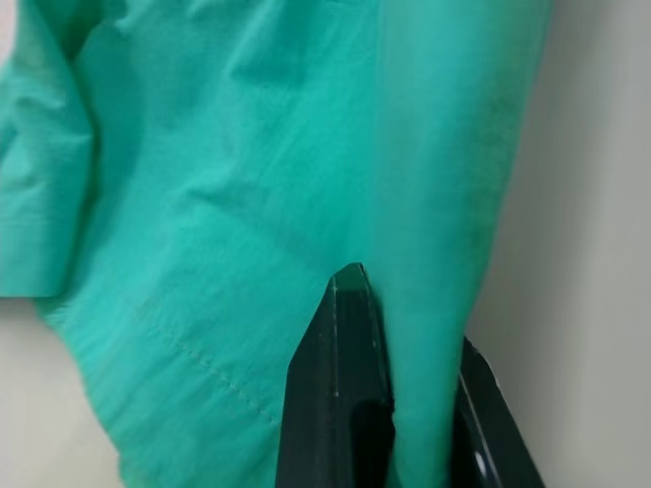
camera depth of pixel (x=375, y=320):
7 centimetres
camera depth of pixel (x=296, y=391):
6 centimetres
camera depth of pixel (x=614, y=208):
9 centimetres
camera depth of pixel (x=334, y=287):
8 centimetres
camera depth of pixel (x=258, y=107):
11 centimetres
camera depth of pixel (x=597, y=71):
10 centimetres
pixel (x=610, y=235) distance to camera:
9 centimetres
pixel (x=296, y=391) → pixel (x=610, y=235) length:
7 centimetres
